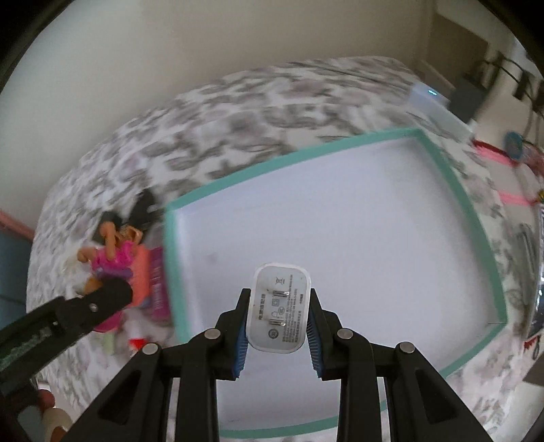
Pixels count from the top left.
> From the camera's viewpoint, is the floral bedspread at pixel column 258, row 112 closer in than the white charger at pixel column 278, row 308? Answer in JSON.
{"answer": false}
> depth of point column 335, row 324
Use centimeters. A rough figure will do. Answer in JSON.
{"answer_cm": 8}
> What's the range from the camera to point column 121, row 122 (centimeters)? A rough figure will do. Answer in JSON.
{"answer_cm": 38}
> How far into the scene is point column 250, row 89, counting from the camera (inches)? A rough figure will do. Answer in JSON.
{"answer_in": 11}
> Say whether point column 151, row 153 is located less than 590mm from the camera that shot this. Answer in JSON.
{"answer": true}
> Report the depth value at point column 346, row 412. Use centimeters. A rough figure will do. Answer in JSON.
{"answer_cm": 4}
